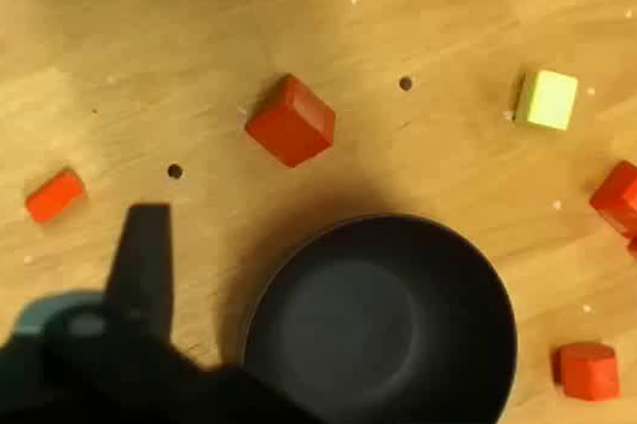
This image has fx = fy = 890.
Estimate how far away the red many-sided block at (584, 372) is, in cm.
55.8
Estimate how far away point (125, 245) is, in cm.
13.8
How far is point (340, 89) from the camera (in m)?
0.561
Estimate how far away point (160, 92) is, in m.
0.538
